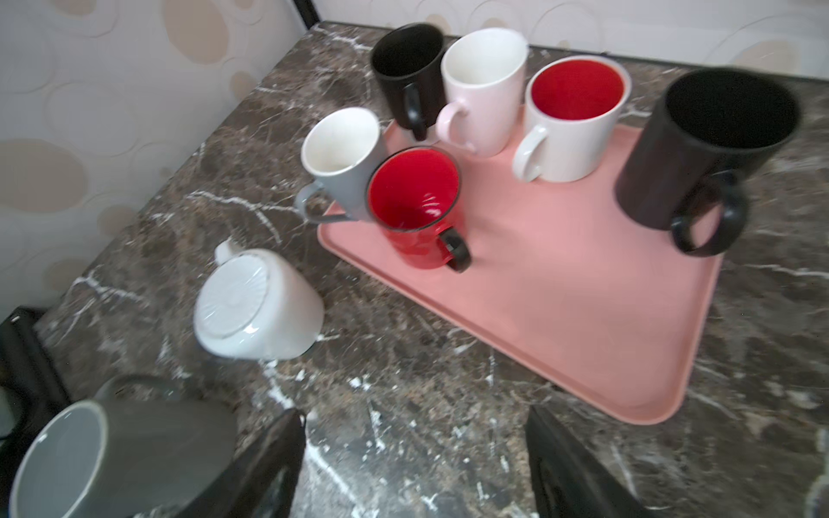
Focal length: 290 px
[request] To line up with the white mug at (255, 304), does the gripper go right or left? Answer in JSON.
[reply] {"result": "left"}
[request] Take the pink tray at (561, 292) as the reference point: in the frame, is the grey mug at (89, 452) up or down from it? Answer in JSON.
[reply] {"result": "down"}
[request] Is the pink tray at (561, 292) placed to the left of the hand? Answer in JSON.
[reply] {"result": false}
[request] The grey mug at (89, 452) is the destination. Which way should the pink tray at (561, 292) be pushed: left or right? Answer in JSON.
[reply] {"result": "left"}
